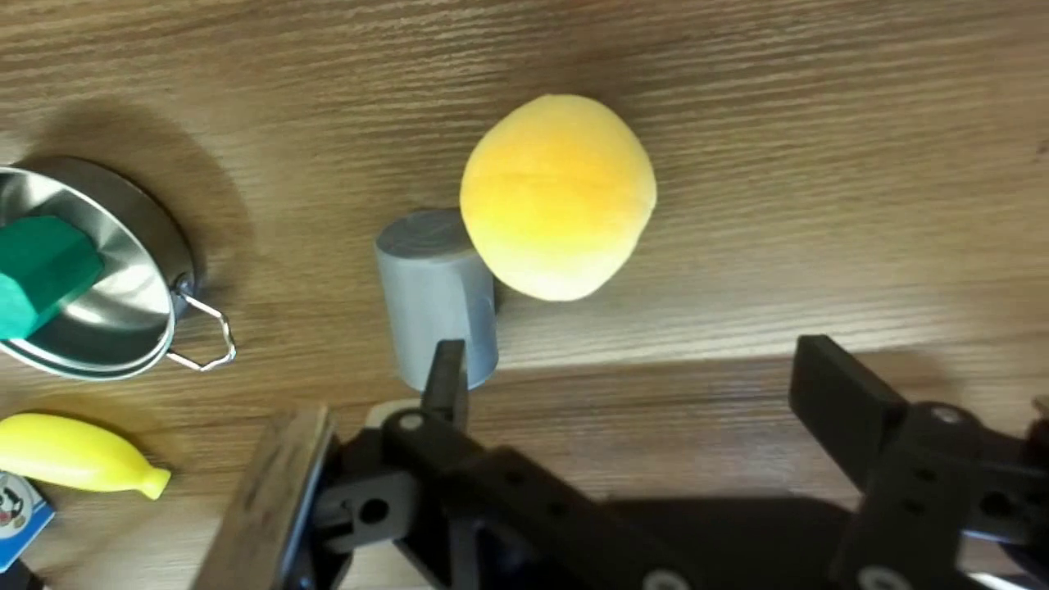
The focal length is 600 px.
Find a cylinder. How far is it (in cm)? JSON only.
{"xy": [433, 312], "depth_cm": 21.8}
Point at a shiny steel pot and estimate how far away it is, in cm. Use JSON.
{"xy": [151, 223], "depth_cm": 23.4}
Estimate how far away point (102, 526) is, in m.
0.367
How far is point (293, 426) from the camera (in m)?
0.111
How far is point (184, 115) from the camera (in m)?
0.223
